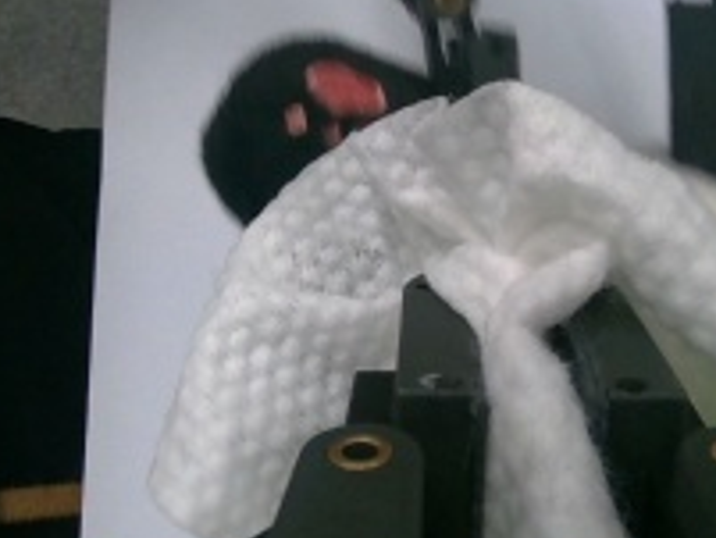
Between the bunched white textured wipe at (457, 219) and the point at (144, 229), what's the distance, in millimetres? around 169 mm
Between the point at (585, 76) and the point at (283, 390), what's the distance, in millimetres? around 227 mm
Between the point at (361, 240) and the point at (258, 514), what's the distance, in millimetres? around 41 mm
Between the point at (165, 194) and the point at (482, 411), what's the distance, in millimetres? around 202 mm
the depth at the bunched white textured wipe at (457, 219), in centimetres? around 10.8 cm
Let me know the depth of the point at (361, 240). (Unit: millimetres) around 116 mm
